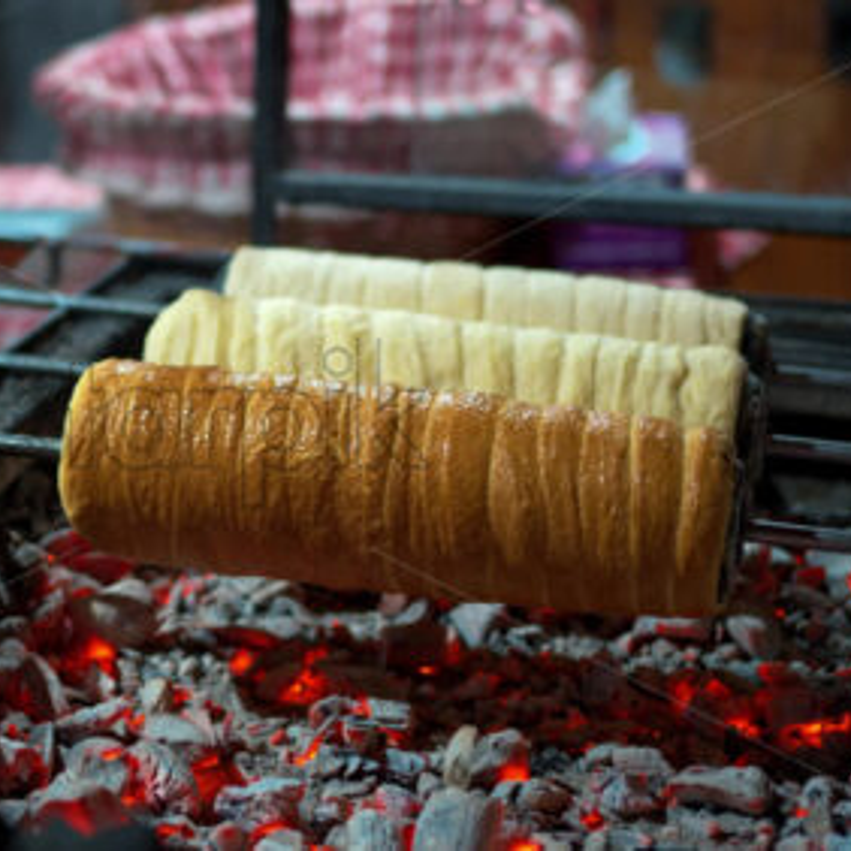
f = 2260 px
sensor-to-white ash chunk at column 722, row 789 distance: 88 centimetres.
